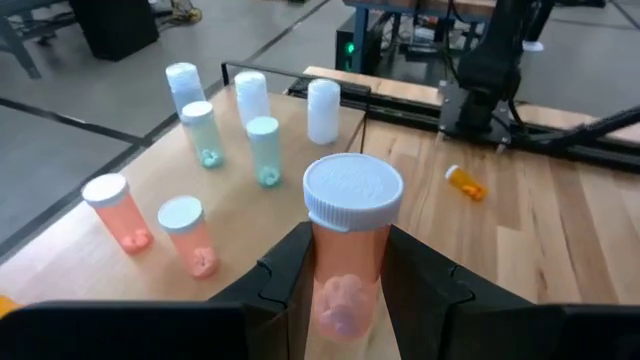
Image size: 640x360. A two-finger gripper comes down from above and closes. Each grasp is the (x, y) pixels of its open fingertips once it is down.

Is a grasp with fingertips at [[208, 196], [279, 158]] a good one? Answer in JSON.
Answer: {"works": false, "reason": "finger_hits_object"}

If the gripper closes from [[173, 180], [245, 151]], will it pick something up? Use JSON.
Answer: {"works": false, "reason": "finger_hits_object"}

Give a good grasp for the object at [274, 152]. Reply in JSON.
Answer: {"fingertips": [[239, 157], [293, 150]]}

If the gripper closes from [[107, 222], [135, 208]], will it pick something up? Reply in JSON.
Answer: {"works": false, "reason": "too_narrow"}

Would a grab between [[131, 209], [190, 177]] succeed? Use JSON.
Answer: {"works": false, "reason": "finger_hits_object"}

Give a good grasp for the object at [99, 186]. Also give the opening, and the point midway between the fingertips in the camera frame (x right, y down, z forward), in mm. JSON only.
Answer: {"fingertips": [[85, 233], [154, 198]], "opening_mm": 49, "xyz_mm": [-146, 24, 234]}

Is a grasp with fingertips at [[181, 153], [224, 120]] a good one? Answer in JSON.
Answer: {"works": true}

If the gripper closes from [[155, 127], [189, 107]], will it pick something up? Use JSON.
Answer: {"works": false, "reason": "misses"}

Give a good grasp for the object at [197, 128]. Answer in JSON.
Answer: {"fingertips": [[178, 142], [230, 130]]}

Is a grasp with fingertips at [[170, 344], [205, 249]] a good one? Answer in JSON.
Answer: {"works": false, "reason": "finger_hits_object"}

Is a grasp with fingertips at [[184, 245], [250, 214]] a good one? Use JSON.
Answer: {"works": false, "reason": "finger_hits_object"}

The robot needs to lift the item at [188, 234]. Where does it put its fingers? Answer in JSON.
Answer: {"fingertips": [[155, 256], [226, 224]]}

